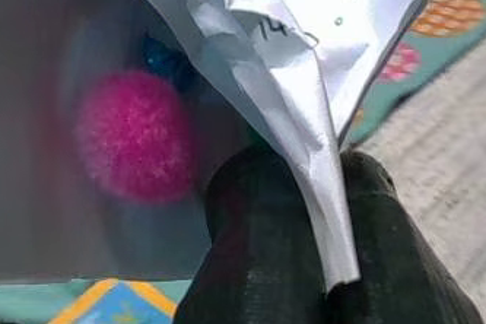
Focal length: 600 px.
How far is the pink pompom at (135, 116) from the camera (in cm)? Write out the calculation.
Real size ≈ 2.3 cm
Edges: (135, 70), (135, 199)
Size in pixels = 199 − 70 = 129 px
Depth = focal length × real size ÷ size in pixels = 600 × 2.3 ÷ 129 = 10.7 cm
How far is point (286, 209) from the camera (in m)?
0.068
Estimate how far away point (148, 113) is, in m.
0.103
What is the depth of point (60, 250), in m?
0.102
